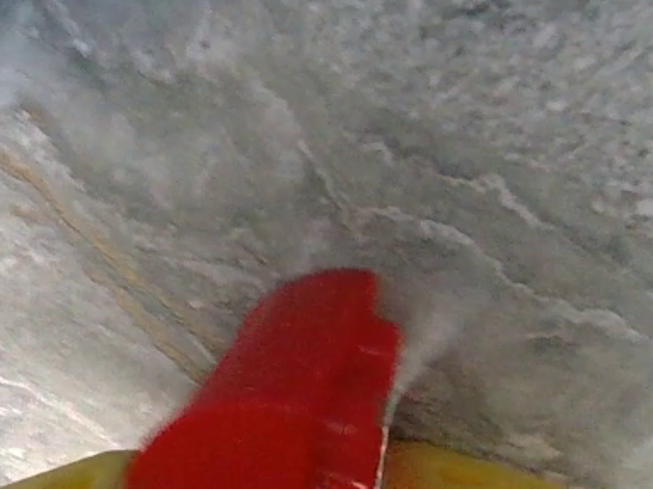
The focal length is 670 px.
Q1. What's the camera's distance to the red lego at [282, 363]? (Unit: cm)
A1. 7.2 centimetres

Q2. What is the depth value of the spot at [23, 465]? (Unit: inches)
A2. 4.7 inches

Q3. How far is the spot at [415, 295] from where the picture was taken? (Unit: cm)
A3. 8.7 centimetres

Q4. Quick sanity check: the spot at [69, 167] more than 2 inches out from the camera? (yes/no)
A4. Yes

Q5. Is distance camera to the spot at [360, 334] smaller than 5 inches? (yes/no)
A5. Yes

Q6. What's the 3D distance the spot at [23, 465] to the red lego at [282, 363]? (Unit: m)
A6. 0.076 metres

